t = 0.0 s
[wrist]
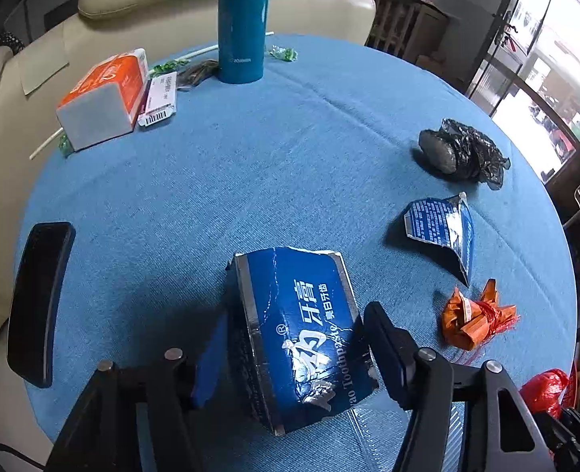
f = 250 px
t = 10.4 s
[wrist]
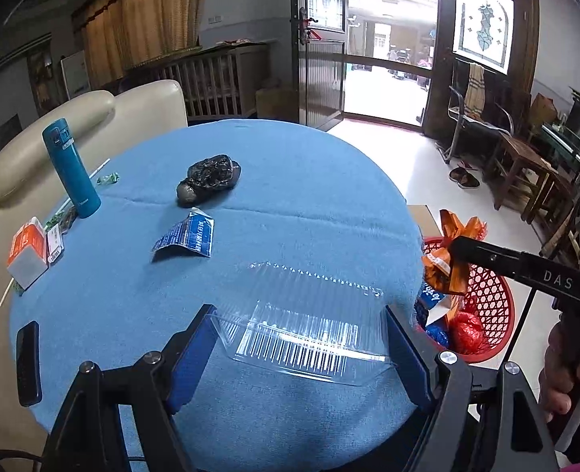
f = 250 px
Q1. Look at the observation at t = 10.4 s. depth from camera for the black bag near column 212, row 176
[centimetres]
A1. About 36.4 cm.

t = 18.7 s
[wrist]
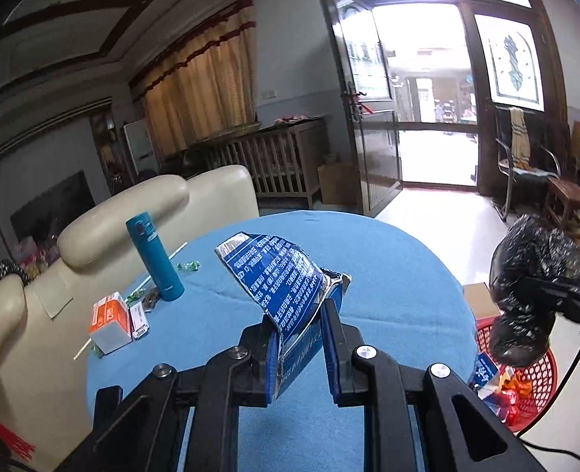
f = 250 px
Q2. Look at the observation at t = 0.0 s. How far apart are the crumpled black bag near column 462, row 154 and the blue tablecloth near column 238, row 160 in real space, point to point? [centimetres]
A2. My estimate is 21.8 cm.

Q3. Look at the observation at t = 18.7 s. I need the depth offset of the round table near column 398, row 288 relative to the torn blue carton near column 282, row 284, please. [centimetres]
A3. Around 31.6 cm, I think.

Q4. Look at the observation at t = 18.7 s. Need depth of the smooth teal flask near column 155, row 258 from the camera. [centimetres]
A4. The camera is 47.2 cm from the smooth teal flask near column 155, row 258.

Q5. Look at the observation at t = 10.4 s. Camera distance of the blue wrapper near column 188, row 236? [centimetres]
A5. Its depth is about 29.9 cm.

